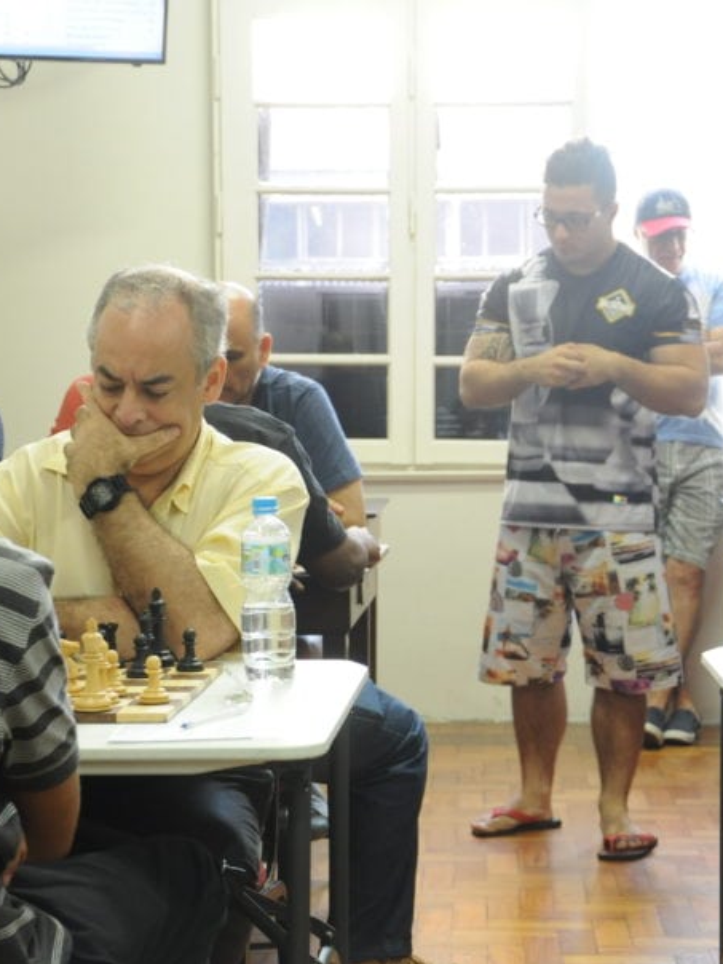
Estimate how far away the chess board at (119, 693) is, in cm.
218.9
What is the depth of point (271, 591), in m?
2.654
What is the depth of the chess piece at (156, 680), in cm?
221.5
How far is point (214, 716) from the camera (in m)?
2.145
